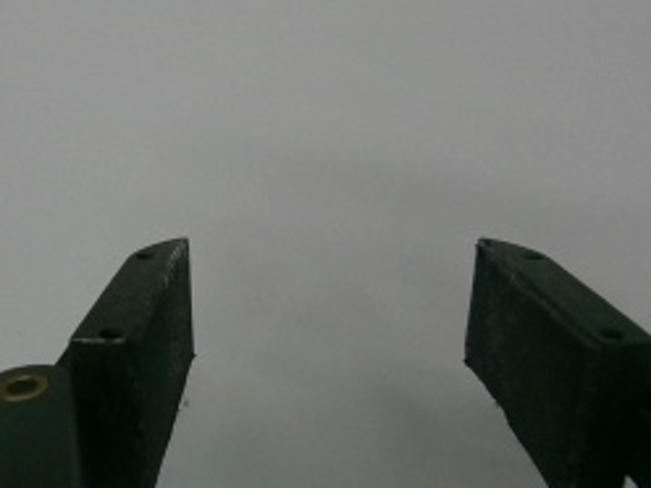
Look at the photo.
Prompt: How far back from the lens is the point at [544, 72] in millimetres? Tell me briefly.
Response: Approximately 189mm.

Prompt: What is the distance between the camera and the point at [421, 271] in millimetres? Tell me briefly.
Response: 141mm or so.

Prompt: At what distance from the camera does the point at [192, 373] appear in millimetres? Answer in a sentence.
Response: I'd estimate 123mm.

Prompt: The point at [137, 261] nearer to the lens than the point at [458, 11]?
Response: Yes

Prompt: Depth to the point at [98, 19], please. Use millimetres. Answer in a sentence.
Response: The camera is 200mm from the point at [98, 19].

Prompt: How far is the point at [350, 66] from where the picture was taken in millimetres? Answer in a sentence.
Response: The point at [350, 66] sits about 188mm away.

